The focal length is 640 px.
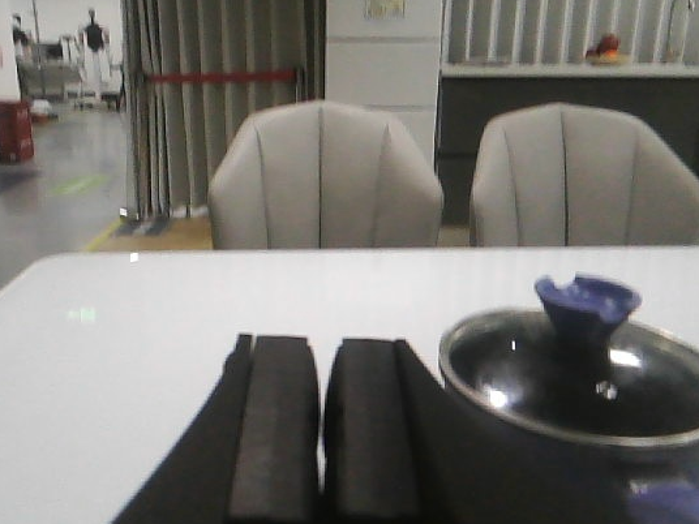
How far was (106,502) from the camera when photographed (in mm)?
415

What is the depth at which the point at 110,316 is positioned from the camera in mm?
693

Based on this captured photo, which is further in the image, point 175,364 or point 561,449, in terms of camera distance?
point 175,364

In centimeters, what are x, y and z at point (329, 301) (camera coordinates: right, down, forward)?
(-2.4, 4.6, 74.2)

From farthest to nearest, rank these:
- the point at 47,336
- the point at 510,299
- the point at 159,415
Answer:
the point at 510,299
the point at 47,336
the point at 159,415

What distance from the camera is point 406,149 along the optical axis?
4.361 ft

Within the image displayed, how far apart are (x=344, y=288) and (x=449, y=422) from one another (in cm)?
69.4

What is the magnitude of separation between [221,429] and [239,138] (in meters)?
1.273

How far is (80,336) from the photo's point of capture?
0.643 metres

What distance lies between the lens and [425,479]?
0.082m

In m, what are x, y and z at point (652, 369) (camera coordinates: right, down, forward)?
(0.178, 0.063, 0.389)

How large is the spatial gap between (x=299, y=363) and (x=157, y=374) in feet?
1.642

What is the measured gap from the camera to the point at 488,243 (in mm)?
1283

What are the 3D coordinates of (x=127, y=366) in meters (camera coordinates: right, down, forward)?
(-0.203, 0.096, 0.587)

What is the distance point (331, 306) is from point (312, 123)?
732 mm

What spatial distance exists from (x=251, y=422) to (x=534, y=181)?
4.430ft

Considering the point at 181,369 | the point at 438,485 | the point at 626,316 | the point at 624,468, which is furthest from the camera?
the point at 181,369

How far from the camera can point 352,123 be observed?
1361 millimetres

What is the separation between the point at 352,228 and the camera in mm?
1368

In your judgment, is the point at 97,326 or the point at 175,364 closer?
the point at 175,364

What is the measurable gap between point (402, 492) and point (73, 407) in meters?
0.501

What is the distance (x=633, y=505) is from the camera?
0.322 m
